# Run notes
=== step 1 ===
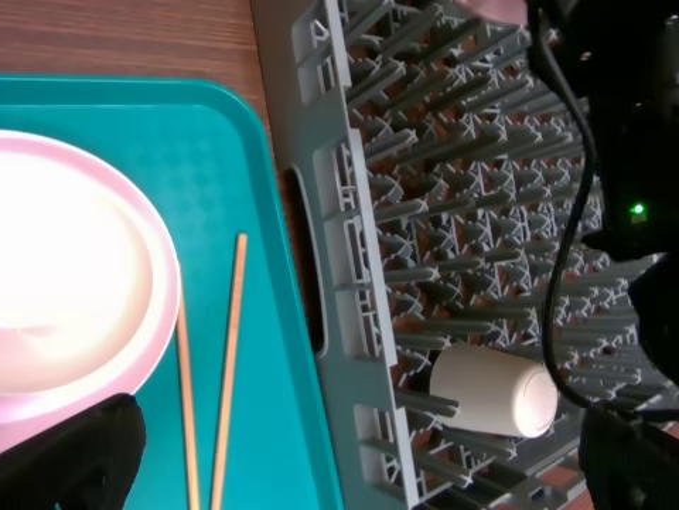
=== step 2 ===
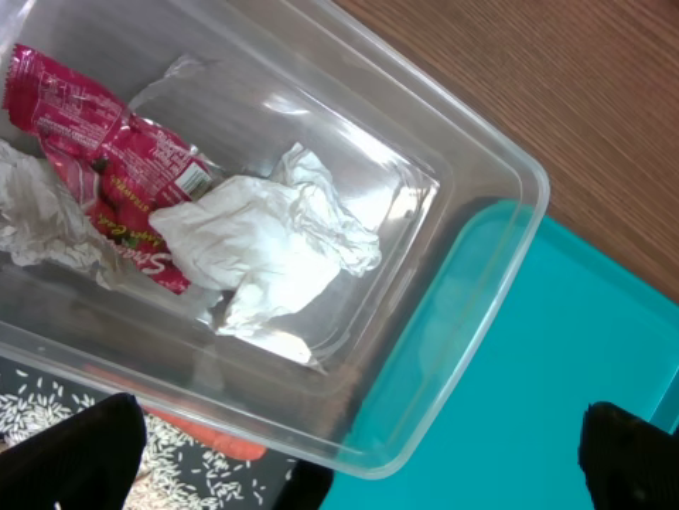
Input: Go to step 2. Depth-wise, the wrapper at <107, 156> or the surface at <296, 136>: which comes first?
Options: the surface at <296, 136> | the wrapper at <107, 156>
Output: the wrapper at <107, 156>
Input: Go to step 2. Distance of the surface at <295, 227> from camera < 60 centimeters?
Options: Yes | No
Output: Yes
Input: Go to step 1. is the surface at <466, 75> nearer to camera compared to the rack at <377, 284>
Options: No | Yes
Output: No
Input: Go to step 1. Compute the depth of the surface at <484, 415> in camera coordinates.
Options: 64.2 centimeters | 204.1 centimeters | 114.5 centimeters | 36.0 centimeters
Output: 36.0 centimeters
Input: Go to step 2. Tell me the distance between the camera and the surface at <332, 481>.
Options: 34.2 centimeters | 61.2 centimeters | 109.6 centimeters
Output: 34.2 centimeters
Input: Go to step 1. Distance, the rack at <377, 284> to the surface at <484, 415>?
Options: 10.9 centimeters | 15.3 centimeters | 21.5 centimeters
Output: 15.3 centimeters
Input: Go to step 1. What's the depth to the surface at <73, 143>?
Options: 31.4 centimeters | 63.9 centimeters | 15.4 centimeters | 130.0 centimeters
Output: 31.4 centimeters
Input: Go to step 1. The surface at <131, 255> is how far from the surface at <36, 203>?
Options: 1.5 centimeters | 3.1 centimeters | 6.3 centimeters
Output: 6.3 centimeters
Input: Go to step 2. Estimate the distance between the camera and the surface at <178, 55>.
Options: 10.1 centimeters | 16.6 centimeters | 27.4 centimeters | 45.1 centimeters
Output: 27.4 centimeters
